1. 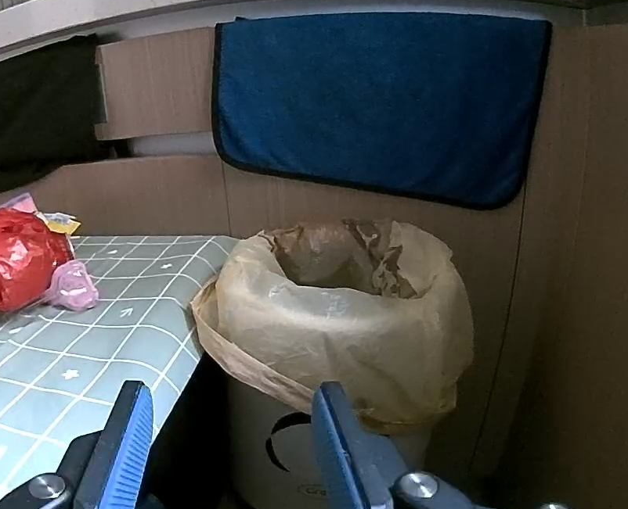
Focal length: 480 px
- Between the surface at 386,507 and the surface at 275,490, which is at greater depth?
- the surface at 275,490
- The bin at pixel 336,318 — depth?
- about 37.2 centimetres
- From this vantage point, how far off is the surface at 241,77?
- about 51.3 centimetres
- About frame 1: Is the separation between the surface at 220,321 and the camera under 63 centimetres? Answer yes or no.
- yes
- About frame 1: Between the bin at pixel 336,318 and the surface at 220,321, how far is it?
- about 10.2 centimetres
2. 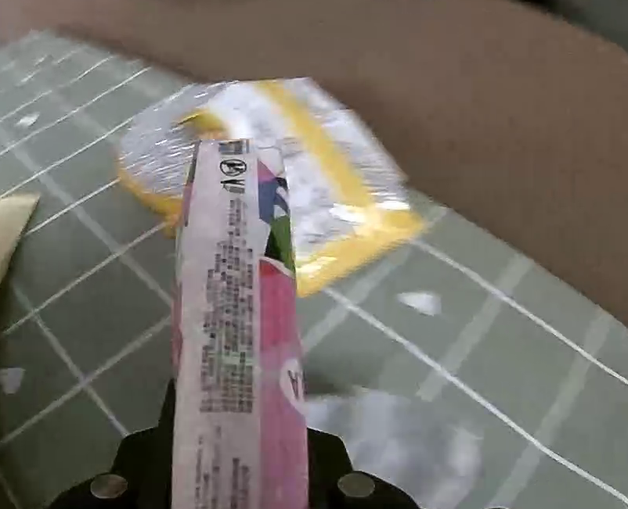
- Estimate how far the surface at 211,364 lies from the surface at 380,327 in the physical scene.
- about 11.6 centimetres
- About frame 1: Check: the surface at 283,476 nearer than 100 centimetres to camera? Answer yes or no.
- yes
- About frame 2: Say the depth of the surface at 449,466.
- about 14.7 centimetres
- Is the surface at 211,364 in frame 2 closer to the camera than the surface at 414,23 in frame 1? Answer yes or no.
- yes
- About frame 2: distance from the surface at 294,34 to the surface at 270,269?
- about 18.6 centimetres
